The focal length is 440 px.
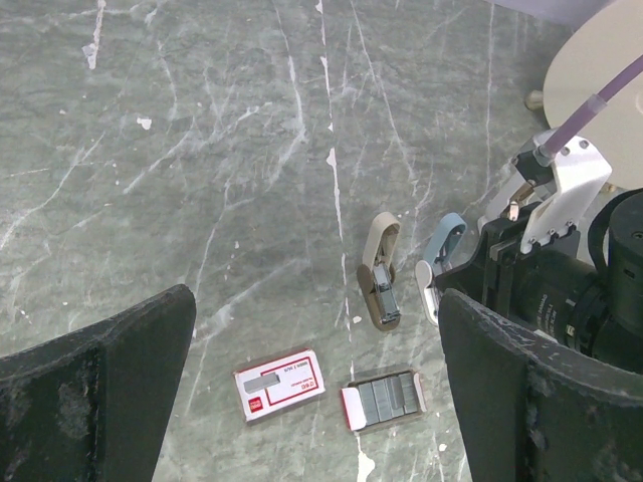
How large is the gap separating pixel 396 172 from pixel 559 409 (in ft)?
1.36

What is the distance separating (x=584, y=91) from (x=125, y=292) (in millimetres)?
535

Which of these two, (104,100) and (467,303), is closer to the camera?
(467,303)

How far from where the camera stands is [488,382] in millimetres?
101

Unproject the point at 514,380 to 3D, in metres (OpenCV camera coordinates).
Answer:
(0.039, 0.028, 0.086)

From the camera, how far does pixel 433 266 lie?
0.42 metres

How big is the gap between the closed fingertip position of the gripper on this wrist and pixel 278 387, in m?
0.22

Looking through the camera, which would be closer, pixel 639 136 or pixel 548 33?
pixel 639 136

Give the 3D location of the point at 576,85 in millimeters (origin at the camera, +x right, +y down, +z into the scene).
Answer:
(302, -184, 503)

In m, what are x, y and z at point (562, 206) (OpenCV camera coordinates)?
(0.156, -0.022, 0.276)

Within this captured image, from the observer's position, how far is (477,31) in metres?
0.59

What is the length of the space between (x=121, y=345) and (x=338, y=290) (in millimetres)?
313

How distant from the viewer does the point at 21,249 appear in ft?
1.07

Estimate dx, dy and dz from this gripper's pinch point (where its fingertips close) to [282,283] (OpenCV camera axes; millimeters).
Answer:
(-32, 20, 239)

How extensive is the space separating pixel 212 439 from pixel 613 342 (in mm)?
284

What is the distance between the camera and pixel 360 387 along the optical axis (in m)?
0.38

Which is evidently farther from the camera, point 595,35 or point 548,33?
point 548,33

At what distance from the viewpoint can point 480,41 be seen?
0.59m

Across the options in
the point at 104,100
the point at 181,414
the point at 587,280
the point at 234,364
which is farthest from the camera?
the point at 104,100

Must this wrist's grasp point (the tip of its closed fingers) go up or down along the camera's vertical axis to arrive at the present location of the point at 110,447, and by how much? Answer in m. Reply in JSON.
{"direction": "down", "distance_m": 0.026}

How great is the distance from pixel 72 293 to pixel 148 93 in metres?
0.19

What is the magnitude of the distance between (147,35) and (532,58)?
51.9 cm

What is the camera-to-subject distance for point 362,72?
49.5cm

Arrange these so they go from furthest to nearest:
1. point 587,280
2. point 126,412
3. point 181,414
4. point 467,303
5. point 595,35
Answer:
point 595,35, point 181,414, point 587,280, point 467,303, point 126,412

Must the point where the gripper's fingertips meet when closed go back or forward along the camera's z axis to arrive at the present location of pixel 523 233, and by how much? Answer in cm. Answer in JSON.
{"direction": "forward", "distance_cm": 14.5}

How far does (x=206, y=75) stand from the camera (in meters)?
0.42

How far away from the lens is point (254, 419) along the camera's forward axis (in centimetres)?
34.7
